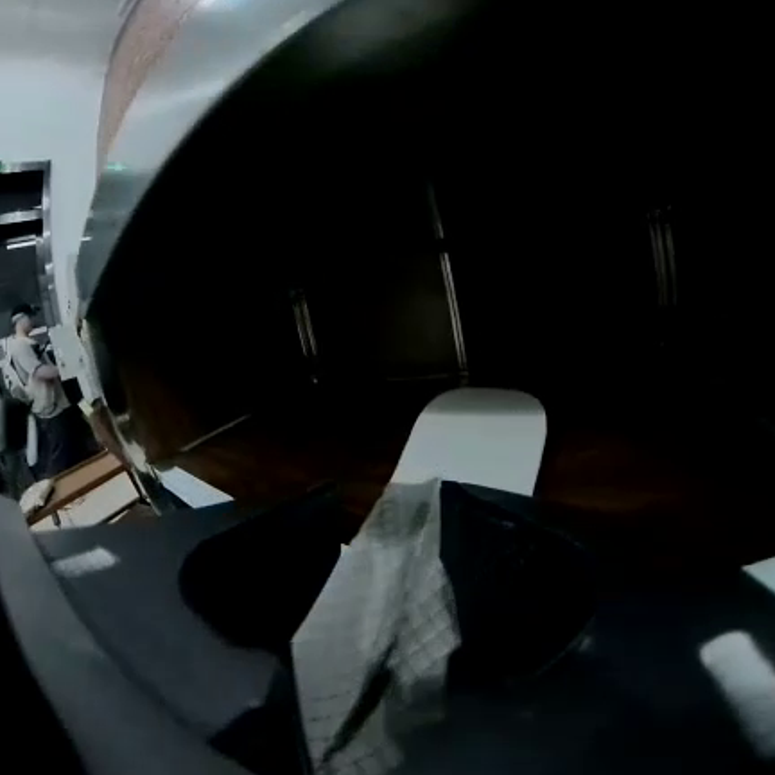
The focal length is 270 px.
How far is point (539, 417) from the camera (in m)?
0.222
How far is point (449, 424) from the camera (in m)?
0.241
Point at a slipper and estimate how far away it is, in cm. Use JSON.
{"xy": [476, 429], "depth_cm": 22.4}
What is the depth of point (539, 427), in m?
0.208
